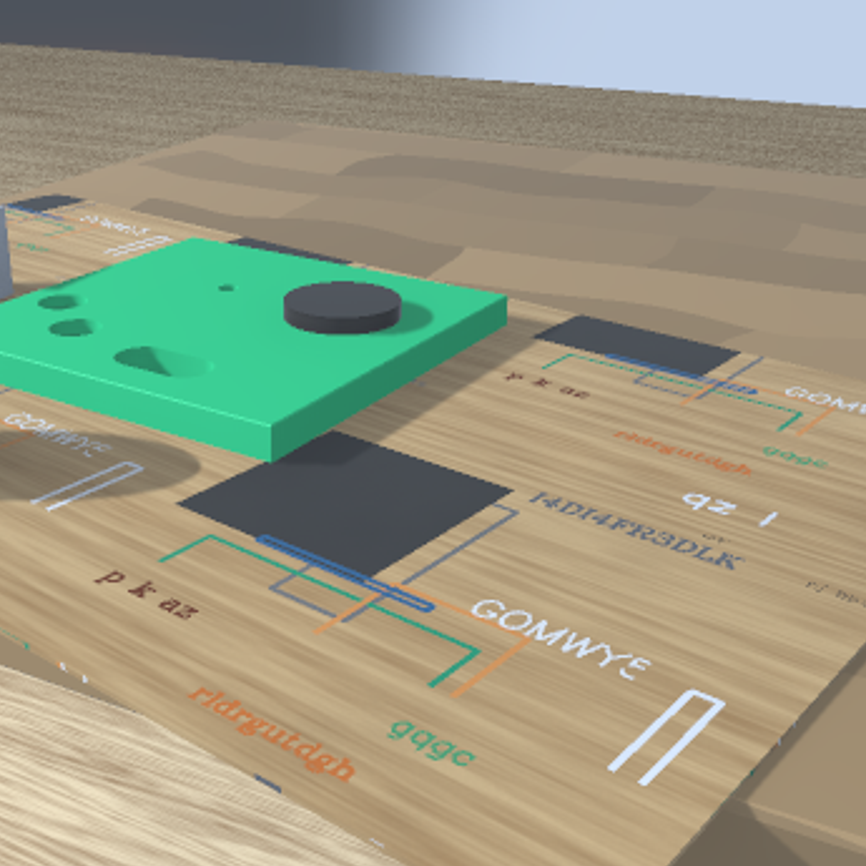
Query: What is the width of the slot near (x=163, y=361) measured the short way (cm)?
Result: 1.8cm.
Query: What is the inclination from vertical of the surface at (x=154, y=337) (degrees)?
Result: 88 degrees.
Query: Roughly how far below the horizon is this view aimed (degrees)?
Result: 23 degrees.
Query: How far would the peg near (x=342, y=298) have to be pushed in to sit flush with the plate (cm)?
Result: 0.6cm.
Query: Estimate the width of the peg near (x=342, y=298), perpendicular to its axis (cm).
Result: 4.1cm.
